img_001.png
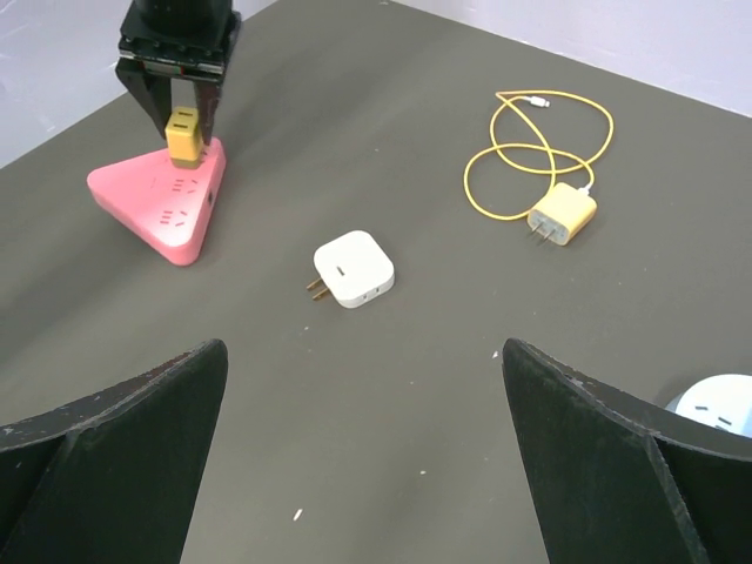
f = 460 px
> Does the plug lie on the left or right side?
right
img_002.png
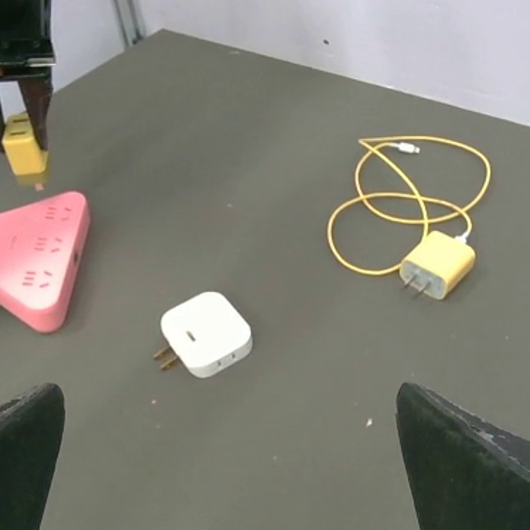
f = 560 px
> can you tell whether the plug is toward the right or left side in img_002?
right
